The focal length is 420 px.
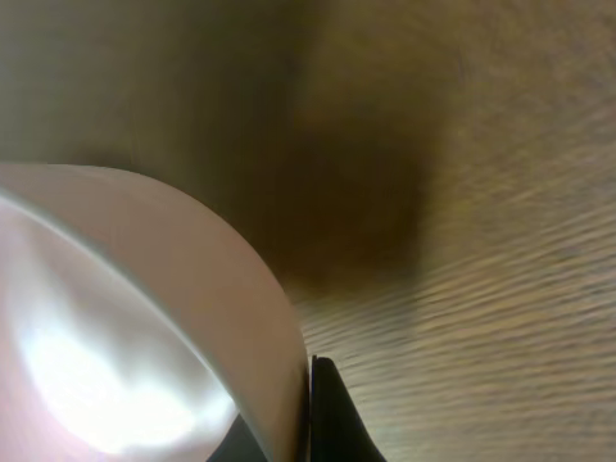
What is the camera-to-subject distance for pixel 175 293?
0.206 ft

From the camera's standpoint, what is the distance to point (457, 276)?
0.107 metres

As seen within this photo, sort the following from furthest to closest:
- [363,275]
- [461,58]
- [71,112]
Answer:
[71,112]
[363,275]
[461,58]

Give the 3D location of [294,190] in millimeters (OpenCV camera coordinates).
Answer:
(-4, -12, 123)

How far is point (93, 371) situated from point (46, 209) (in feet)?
0.291

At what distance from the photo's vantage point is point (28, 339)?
4.86 inches

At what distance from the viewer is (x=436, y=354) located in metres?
0.116

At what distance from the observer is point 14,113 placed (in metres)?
0.185

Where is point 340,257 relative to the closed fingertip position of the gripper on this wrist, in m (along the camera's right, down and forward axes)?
(0.014, -0.027, 0.027)

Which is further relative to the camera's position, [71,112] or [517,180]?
[71,112]

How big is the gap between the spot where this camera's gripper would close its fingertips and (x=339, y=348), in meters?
0.039

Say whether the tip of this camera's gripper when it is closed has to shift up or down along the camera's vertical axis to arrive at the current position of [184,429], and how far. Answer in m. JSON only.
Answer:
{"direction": "down", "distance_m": 0.028}

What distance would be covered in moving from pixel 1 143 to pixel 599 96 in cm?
23.9

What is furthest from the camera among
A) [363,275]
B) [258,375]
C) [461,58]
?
[363,275]

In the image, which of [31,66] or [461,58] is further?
[31,66]

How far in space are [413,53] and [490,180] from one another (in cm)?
3.4

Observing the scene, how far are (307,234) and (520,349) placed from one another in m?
0.063

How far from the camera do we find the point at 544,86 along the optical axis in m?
0.086

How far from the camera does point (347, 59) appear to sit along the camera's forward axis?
104 millimetres

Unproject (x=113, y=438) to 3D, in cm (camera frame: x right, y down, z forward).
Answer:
(-6.3, 6.7, 13.1)

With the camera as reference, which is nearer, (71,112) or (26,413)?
(26,413)

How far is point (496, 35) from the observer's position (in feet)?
0.288

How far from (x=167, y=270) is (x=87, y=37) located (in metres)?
0.126

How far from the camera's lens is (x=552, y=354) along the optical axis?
0.101m

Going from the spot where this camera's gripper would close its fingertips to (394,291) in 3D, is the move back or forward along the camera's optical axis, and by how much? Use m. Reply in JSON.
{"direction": "forward", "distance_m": 0.022}

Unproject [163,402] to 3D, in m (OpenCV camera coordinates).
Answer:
(-0.045, 0.054, 0.129)
